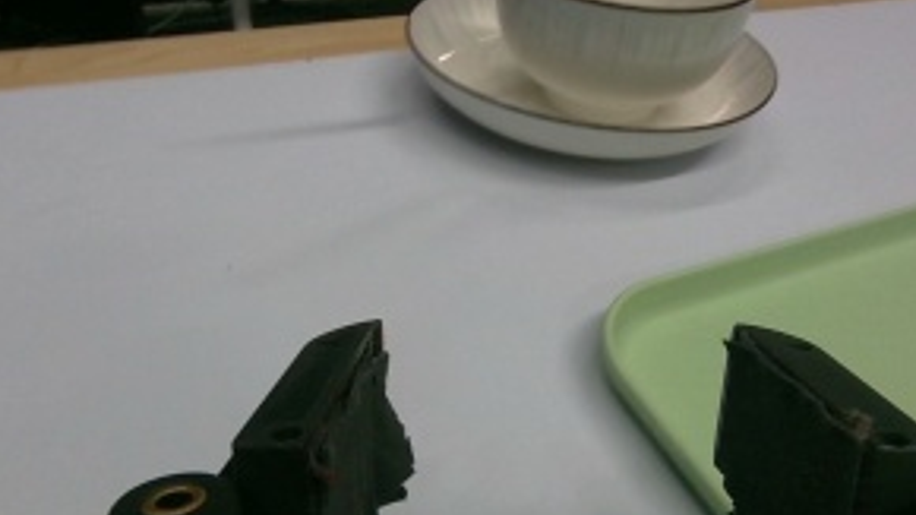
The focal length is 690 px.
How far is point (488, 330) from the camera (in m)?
0.23
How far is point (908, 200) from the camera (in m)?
0.32
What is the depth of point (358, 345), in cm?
9.6
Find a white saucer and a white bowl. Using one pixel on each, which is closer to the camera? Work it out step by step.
White saucer: pixel (465, 61), depth ≈ 35.4 cm
White bowl: pixel (620, 39), depth ≈ 27.0 cm
Depths: 27.0 < 35.4
Closer to the camera: white bowl
